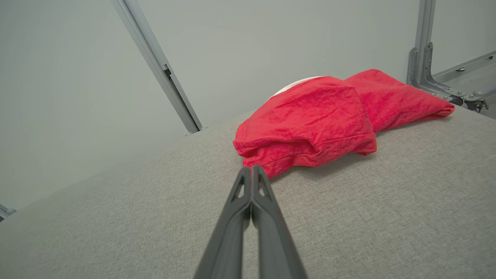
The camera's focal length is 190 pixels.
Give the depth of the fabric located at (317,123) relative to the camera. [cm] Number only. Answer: 22.2
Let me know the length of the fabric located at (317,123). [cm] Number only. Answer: 27.7
